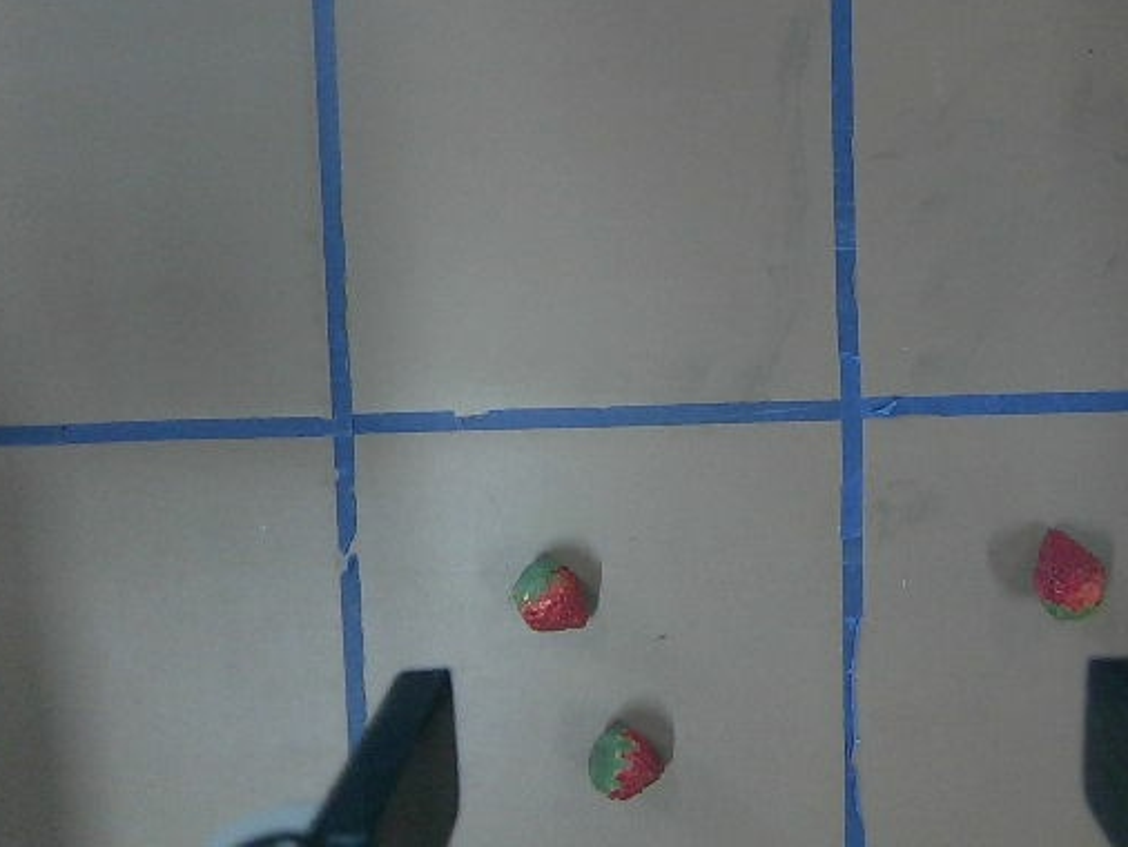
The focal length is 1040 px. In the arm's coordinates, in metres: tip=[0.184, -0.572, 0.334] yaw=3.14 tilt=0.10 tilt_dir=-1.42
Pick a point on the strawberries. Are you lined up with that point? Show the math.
Strawberries: at (553, 596)
Where the gripper would land: (730, 433)
Offset right in the image ~ -0.082 m
Offset up in the image ~ -0.070 m
Image right, in the arm's axes = (cos(yaw), sin(yaw)) = (cos(3.14), sin(3.14)) = (-1.000, 0.002)
Image up, in the arm's axes = (-sin(yaw), cos(yaw)) = (-0.002, -1.000)
Move = offset right * image right + offset up * image up = -0.082 * (-1.000, 0.002) + (-0.070) * (-0.002, -1.000) = (0.082, 0.070) m
Goal = tip + move = (0.184, -0.572) + (0.082, 0.070) = (0.266, -0.502) m
Length of the move = sqrt(0.082**2 + 0.070**2) = 0.108 m
Lined up (within 0.02 m)? 0.108 >= 0.02, so no
